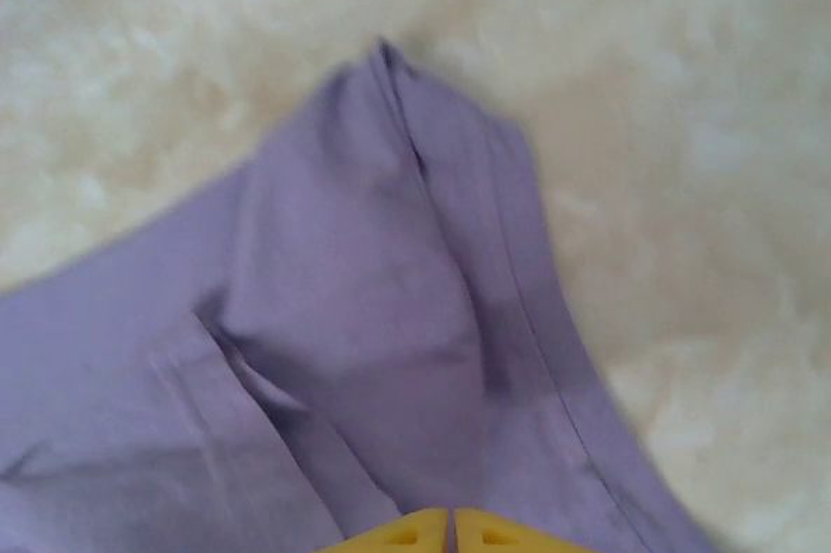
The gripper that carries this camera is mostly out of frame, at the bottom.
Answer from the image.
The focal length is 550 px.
Question: Say how far the tool tip is from the bundled lavender-purple cotton t-shirt at (334,349). A rough figure will do. Tell me briefly.
Answer: Looks like 5 inches.

